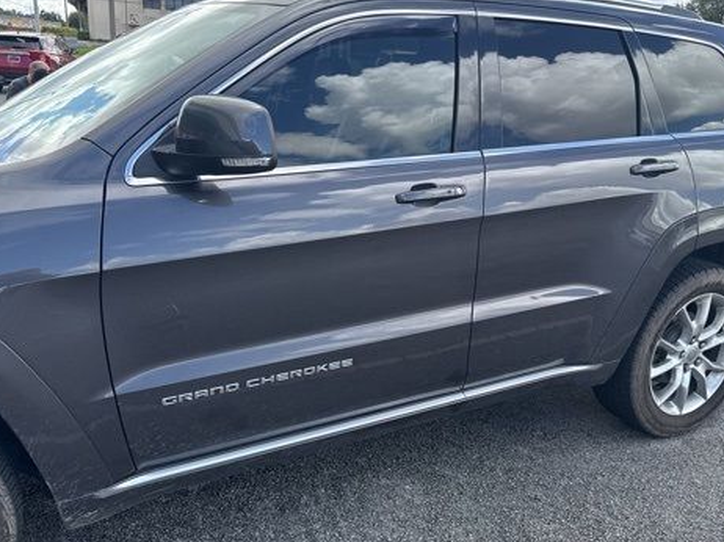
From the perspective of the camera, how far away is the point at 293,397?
2.30m

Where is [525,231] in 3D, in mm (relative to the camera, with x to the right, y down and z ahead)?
(587, -143, 2594)

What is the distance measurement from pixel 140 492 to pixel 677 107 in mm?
2557

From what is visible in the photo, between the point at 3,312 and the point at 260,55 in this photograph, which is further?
the point at 260,55

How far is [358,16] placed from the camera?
7.67 feet

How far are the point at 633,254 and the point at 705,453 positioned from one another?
1.05m

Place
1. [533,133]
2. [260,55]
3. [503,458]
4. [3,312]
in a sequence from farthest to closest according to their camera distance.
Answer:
1. [503,458]
2. [533,133]
3. [260,55]
4. [3,312]

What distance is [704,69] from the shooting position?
3196mm

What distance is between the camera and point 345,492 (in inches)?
111

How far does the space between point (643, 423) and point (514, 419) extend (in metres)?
0.59

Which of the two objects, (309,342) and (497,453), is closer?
(309,342)

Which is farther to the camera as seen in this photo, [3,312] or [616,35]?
[616,35]

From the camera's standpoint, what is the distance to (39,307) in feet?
6.15

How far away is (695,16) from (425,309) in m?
2.02

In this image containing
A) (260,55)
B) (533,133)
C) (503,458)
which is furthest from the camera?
(503,458)

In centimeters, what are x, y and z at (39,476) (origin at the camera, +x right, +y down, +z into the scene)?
(-90, 58, 206)

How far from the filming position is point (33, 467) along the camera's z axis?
2.09m

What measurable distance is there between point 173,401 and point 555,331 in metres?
1.49

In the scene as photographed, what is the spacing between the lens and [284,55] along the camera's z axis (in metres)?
2.21

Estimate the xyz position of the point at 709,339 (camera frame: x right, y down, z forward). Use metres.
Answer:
(1.61, 0.32, 3.32)

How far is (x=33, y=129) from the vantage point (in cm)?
234

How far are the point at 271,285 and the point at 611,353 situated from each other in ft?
5.27

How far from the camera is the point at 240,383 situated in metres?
2.18
